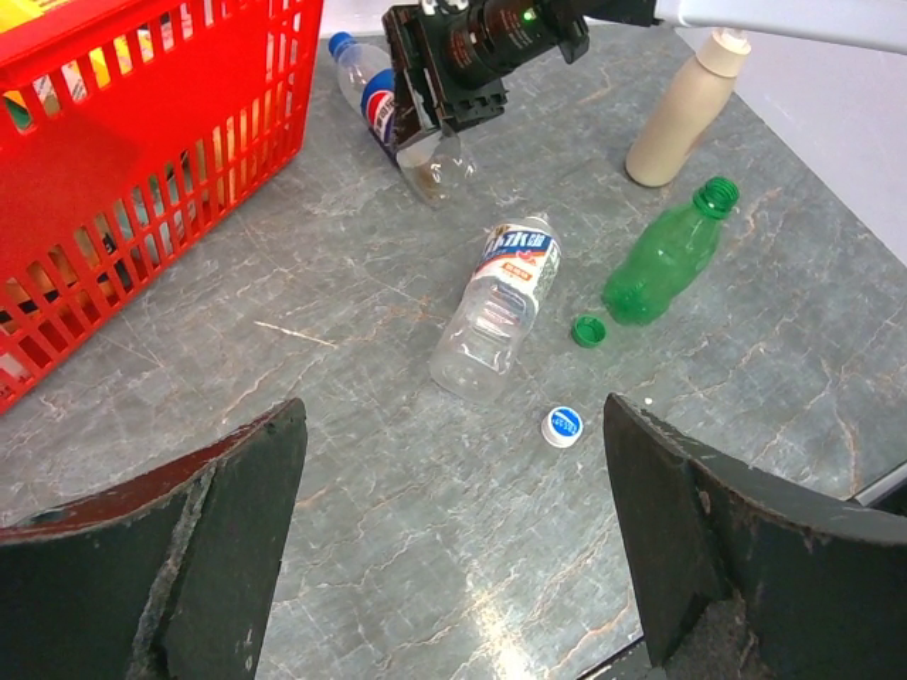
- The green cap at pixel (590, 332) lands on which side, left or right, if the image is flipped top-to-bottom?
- Right.
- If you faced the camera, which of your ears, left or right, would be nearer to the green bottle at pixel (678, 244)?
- Left.
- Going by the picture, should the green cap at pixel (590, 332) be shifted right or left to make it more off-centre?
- Right.
